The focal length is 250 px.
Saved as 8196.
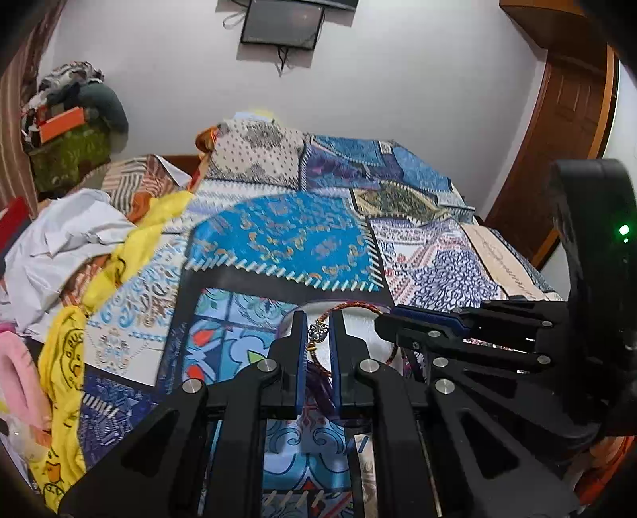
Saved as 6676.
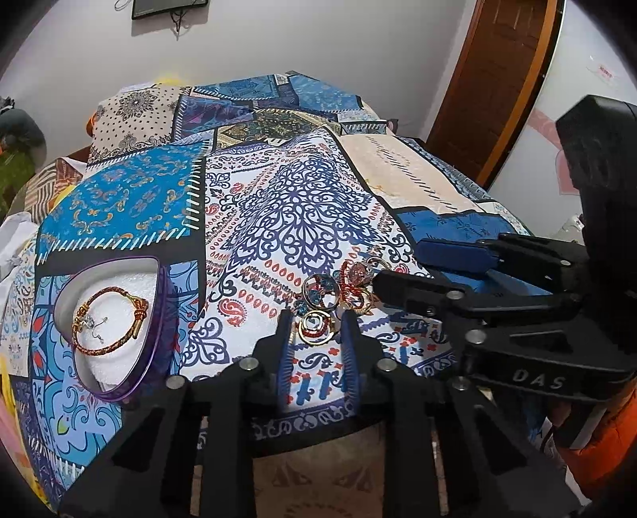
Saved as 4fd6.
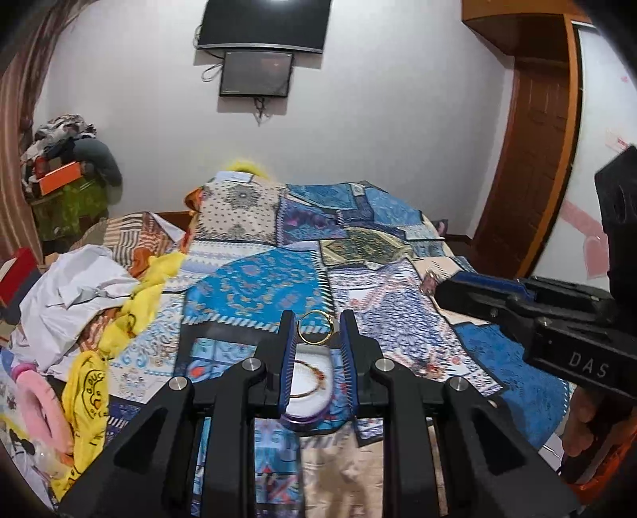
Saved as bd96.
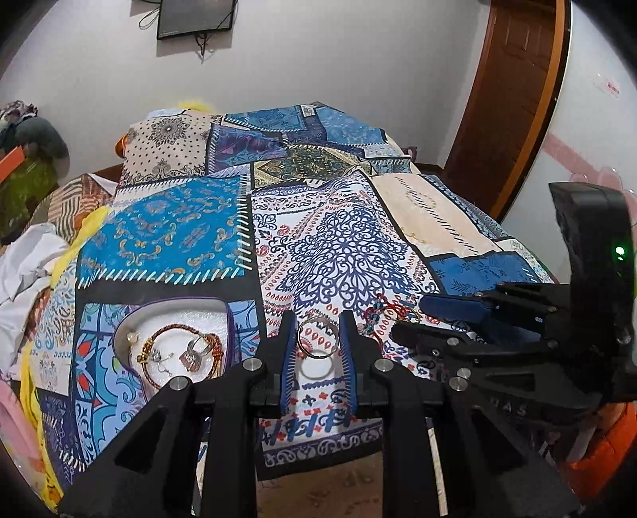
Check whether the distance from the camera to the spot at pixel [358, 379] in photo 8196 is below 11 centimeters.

Yes.

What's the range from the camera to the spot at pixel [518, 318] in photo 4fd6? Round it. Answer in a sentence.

The spot at pixel [518, 318] in photo 4fd6 lies at roughly 8 centimeters from the camera.

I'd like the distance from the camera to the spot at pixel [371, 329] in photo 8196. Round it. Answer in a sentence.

Relative to the camera, the spot at pixel [371, 329] in photo 8196 sits at a depth of 19 centimeters.

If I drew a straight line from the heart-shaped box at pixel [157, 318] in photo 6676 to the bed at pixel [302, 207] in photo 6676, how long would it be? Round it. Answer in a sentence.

A string stretched from the heart-shaped box at pixel [157, 318] in photo 6676 to the bed at pixel [302, 207] in photo 6676 would measure 12 centimeters.

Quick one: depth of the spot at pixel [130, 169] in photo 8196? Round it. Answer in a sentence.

Relative to the camera, the spot at pixel [130, 169] in photo 8196 sits at a depth of 67 centimeters.

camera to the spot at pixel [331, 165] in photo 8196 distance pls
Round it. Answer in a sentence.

The range from the camera to the spot at pixel [331, 165] in photo 8196 is 64 centimeters.

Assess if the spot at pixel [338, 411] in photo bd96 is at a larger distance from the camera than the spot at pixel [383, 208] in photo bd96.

No.

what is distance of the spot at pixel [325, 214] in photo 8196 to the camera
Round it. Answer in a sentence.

The estimated depth of the spot at pixel [325, 214] in photo 8196 from the camera is 37 centimeters.

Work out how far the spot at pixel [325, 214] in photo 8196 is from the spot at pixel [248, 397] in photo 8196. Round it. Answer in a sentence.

The straight-line distance between the spot at pixel [325, 214] in photo 8196 and the spot at pixel [248, 397] in photo 8196 is 32 centimeters.

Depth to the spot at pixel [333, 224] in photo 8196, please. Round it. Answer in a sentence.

The scene depth at the spot at pixel [333, 224] in photo 8196 is 33 centimeters.

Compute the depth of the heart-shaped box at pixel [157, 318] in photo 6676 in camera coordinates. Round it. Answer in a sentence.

As far as I can tell, the heart-shaped box at pixel [157, 318] in photo 6676 is 12 centimeters from the camera.

